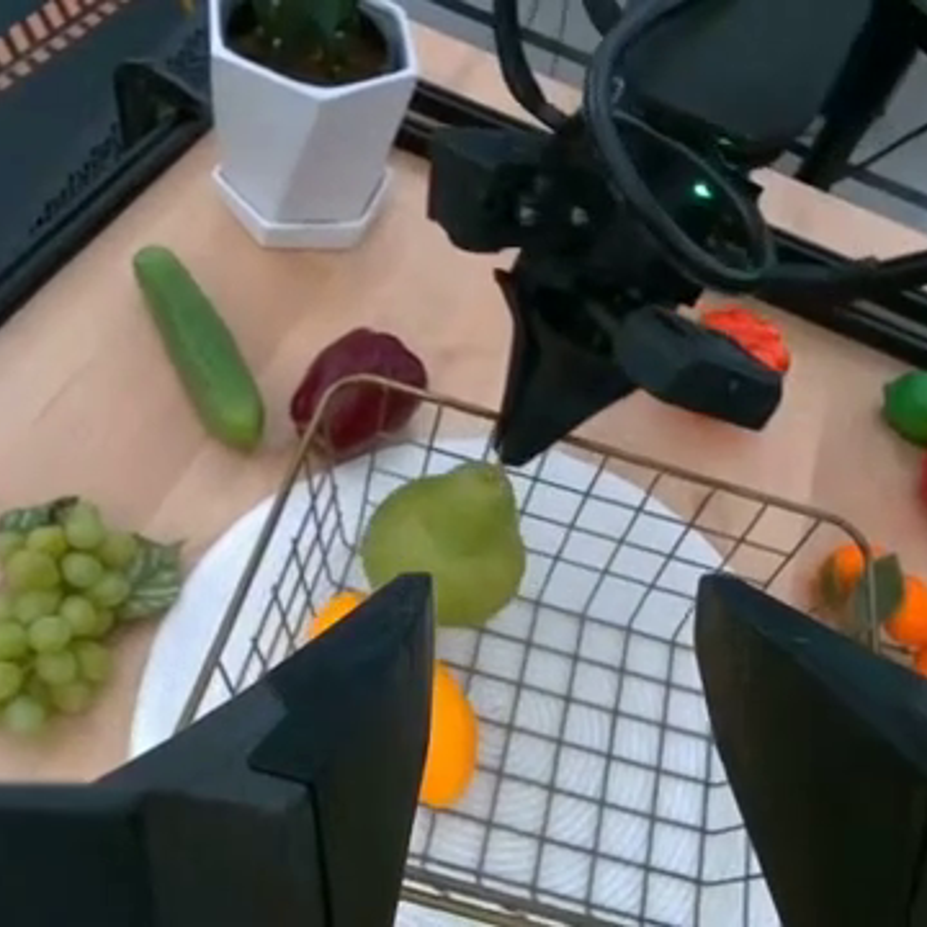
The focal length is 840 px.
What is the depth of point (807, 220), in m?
0.749
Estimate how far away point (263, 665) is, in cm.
44.3
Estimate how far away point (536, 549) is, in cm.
50.5
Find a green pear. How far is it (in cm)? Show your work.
Location: (441, 531)
Endpoints: (422, 480), (470, 627)
Size in pixels = sqrt((470 - 422)^2 + (627 - 480)^2) = 155 px
Real size ≈ 7.9 cm
Depth = focal length * real size / size in pixels = 840 * 7.9 / 155 = 42.8 cm
